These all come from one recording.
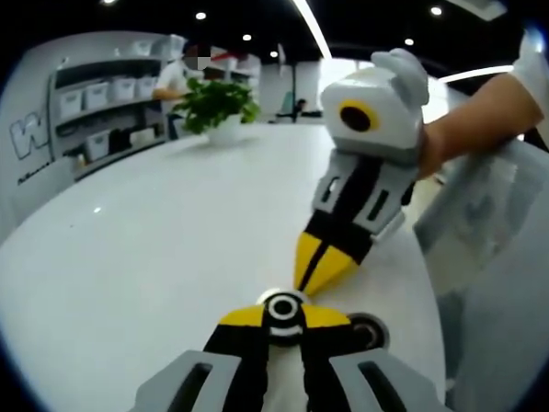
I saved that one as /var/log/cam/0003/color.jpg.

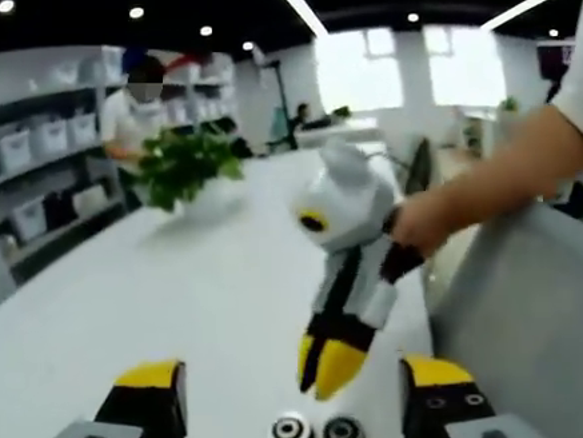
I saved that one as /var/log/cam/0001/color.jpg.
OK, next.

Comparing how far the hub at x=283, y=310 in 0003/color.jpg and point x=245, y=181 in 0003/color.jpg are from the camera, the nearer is the hub at x=283, y=310 in 0003/color.jpg.
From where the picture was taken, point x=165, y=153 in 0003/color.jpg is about 0.767 m away.
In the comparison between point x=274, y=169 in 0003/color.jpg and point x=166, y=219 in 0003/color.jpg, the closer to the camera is point x=166, y=219 in 0003/color.jpg.
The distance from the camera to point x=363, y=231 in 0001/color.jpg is 0.213 m.
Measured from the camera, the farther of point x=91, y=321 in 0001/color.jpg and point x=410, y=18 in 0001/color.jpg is point x=410, y=18 in 0001/color.jpg.
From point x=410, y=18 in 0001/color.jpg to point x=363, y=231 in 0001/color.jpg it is 5.357 m.
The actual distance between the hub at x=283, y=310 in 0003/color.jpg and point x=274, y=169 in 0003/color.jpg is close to 0.367 m.
